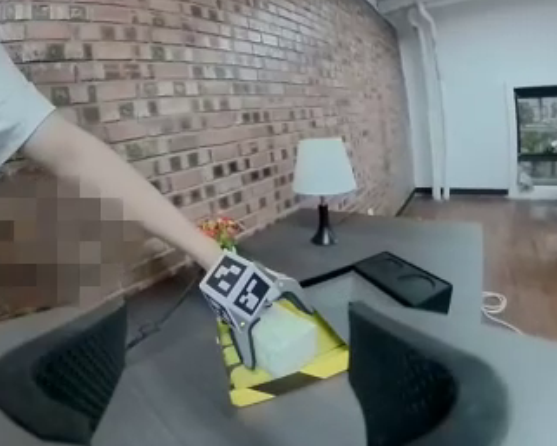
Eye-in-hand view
<question>I wonder if the pack at pixel (285, 339) is further away from the camera than the spot at (318, 118). Reply YES or NO.</question>
<answer>NO.</answer>
<question>Would the spot at (344, 103) be more than 10 ft from the camera in this shot? Reply YES or NO.</question>
<answer>NO.</answer>
<question>How far does the camera sit from the spot at (431, 167) (feet)?</question>
<answer>11.8</answer>
<question>How far is the spot at (419, 157) from me, looking through this camera (feet)?</question>
<answer>11.9</answer>
<question>Camera-to-spot at (370, 75) range (feet)?</question>
<answer>6.9</answer>
<question>Let me know the depth of the spot at (460, 155). (Unit: feet)</question>
<answer>10.5</answer>
<question>need distance the spot at (429, 124) to the pack at pixel (285, 339)
(Unit: feet)</question>
<answer>12.1</answer>
